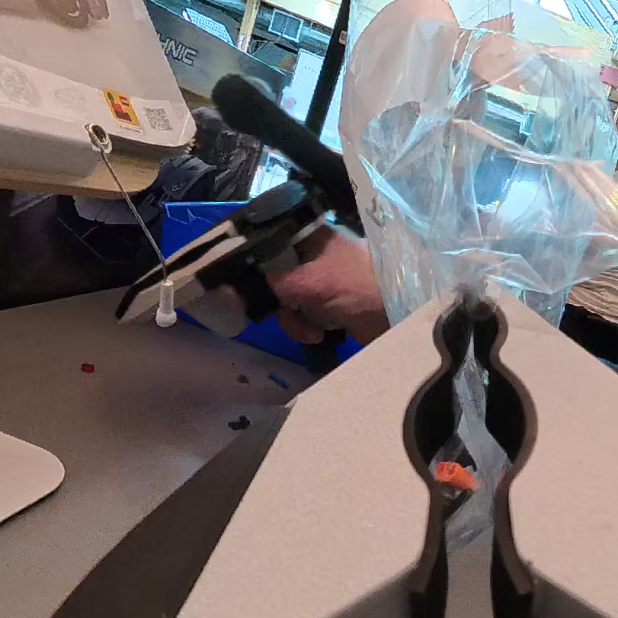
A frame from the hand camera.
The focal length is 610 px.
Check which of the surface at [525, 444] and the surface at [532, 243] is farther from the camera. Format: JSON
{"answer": "surface at [532, 243]"}
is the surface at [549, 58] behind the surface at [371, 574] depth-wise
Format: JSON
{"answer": true}
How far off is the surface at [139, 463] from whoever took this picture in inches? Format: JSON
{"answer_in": 15.5}
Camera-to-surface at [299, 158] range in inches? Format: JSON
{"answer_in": 17.5}
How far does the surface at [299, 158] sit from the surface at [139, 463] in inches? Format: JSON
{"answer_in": 8.7}
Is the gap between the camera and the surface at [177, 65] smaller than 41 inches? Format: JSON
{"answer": true}
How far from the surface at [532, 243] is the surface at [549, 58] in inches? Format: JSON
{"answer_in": 1.6}
